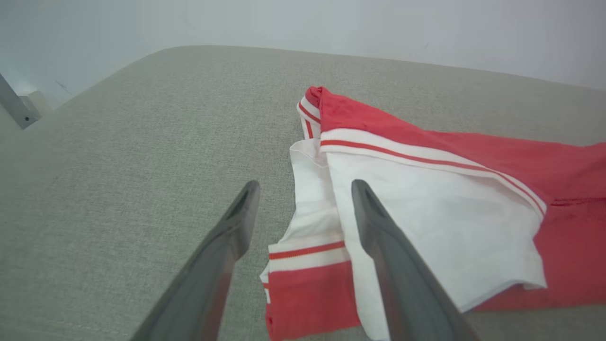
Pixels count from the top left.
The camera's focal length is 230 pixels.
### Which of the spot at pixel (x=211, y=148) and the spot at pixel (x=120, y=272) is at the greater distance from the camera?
spot at pixel (x=211, y=148)

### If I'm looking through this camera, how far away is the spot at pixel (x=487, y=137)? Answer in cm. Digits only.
23

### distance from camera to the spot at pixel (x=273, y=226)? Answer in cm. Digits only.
17

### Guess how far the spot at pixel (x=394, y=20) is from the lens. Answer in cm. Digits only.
53

